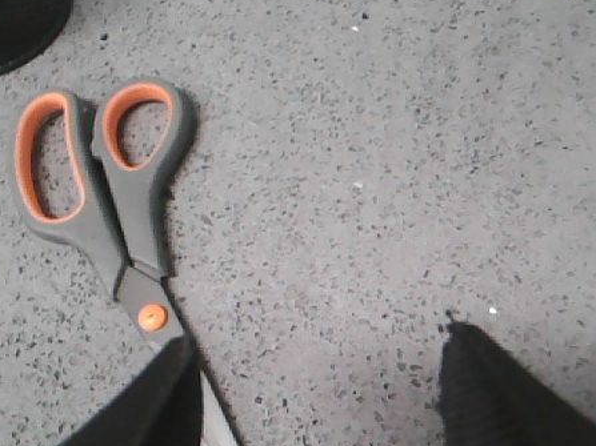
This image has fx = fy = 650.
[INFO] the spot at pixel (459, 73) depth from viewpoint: 27.4 cm
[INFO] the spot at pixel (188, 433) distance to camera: 10.2 cm
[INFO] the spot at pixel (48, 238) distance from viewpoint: 26.1 cm
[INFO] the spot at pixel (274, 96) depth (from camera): 28.4 cm
